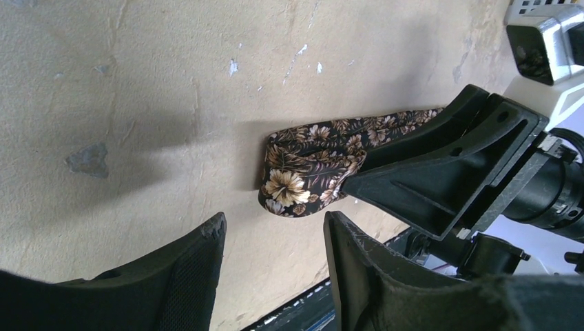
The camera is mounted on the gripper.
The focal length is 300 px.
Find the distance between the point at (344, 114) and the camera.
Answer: Estimated at 0.252m.
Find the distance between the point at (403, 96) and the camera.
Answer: Estimated at 0.310m.
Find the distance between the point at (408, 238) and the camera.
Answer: Estimated at 0.490m.
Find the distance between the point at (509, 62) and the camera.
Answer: Estimated at 0.540m.
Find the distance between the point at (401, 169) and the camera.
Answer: Estimated at 0.205m.
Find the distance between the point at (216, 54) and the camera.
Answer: Estimated at 0.155m.
